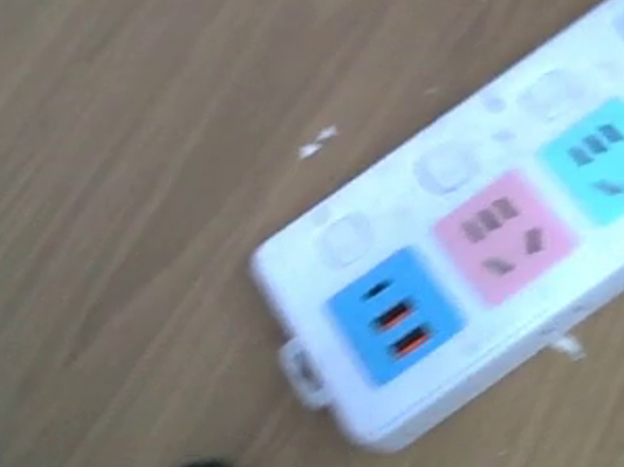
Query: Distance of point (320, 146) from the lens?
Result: roughly 32.5 cm
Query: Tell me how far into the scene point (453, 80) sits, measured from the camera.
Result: roughly 31.5 cm
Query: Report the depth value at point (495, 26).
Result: roughly 31.7 cm
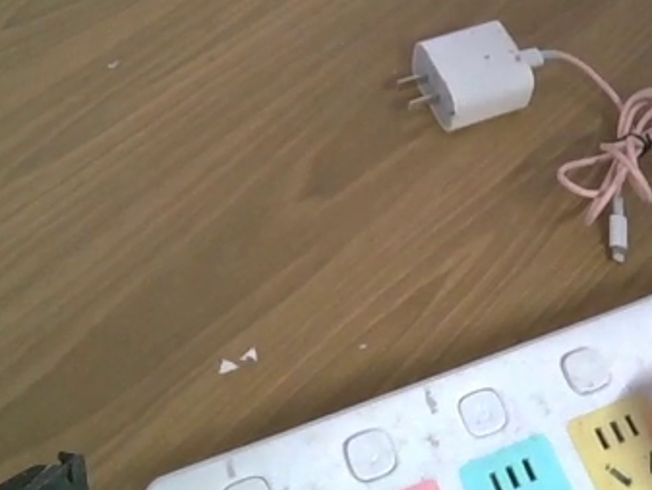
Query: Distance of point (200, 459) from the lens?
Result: roughly 28.4 cm
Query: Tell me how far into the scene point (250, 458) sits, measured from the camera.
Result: roughly 25.4 cm
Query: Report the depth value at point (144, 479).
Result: roughly 28.1 cm
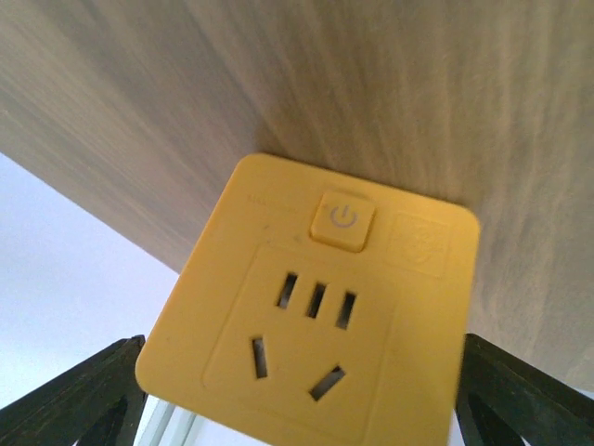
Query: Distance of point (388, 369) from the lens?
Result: roughly 6.8 cm
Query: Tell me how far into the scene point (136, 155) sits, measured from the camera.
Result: roughly 12.1 cm
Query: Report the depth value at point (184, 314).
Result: roughly 7.4 cm
